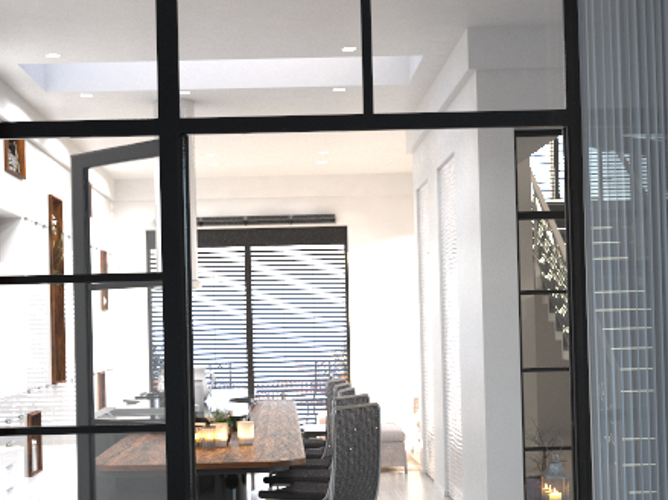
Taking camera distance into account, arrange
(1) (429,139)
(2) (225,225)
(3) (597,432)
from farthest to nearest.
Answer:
(2) (225,225)
(1) (429,139)
(3) (597,432)

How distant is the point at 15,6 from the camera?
15.1 feet

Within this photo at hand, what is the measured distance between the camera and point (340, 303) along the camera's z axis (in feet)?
56.8

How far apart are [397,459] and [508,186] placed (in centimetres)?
471

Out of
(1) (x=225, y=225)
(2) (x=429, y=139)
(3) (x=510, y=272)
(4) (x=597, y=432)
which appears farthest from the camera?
(1) (x=225, y=225)

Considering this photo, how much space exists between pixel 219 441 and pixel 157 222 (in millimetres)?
2828

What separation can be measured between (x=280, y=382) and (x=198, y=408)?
8.71 meters

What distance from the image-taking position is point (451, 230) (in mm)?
10546

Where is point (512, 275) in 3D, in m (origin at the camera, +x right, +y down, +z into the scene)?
(1.16, 0.17, 8.81)

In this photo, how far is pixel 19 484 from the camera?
451 centimetres

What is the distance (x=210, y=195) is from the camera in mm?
17103

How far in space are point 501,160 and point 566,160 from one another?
13.9ft

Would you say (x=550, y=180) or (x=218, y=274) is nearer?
(x=550, y=180)

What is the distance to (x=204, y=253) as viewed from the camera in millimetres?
17295

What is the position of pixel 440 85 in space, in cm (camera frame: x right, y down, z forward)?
(36, -56, 464)

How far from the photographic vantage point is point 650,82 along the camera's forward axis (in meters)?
4.41

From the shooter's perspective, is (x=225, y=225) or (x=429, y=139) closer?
(x=429, y=139)

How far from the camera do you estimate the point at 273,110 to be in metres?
4.62

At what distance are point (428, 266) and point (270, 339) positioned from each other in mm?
5586

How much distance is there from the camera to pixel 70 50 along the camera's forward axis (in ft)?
15.1

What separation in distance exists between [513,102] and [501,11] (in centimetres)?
32

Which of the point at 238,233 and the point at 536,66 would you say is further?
the point at 238,233

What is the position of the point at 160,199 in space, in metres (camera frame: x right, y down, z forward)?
(-0.59, -0.17, 4.57)
